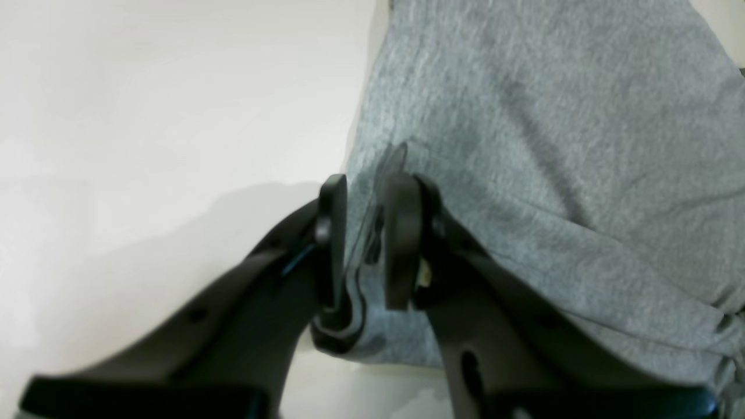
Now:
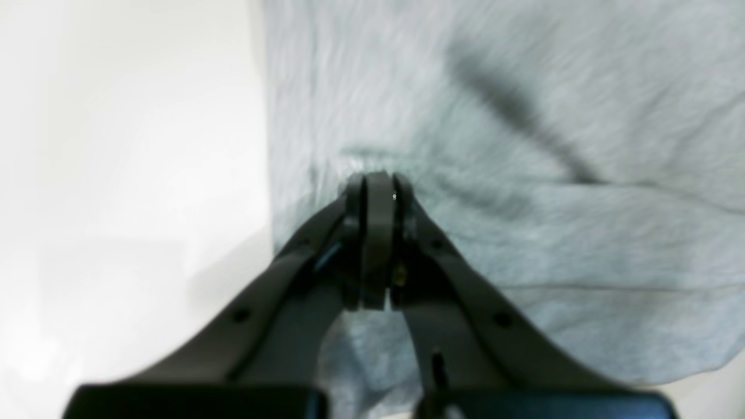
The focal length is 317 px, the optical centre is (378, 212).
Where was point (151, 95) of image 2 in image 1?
[275, 34]
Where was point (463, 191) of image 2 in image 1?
[493, 204]
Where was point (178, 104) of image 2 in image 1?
[294, 50]
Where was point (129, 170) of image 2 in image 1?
[236, 90]
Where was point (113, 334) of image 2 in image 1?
[174, 228]
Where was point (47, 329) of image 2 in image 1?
[116, 204]
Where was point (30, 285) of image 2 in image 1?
[114, 160]
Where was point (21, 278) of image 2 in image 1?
[108, 151]
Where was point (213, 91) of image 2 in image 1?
[325, 50]
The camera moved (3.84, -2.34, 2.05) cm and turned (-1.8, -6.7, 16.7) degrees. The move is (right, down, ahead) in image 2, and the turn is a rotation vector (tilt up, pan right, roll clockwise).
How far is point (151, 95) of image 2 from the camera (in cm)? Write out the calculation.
Same point in image 1: (275, 34)
Lens distortion: small
Corrected for the turn = (275, 34) rotated by (1.8, 6.7, -16.7) degrees = (266, 59)
Shift in x = 266 − 151 = 115 px
Pixels from centre = 266 − 378 = -112 px
Depth = (focal length × move right − pixels from centre × move ahead) / shift = (317 × 3.84 − (-112) × 2.05) / 115 = (1217.28 − (-229.6)) / 115 = 1446.88 / 115 = 12.6 cm
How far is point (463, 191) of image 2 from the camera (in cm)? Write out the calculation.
Same point in image 1: (493, 204)
Lens distortion: small
Corrected for the turn = (493, 204) rotated by (1.8, 6.7, -16.7) degrees = (528, 153)
Shift in x = 528 − 463 = 65 px
Pixels from centre = 528 − 378 = 150 px
Depth = (focal length × move right − pixels from centre × move ahead) / shift = (317 × 3.84 − 150 × 2.05) / 65 = (1217.28 − 307.5) / 65 = 909.78 / 65 = 14.0 cm
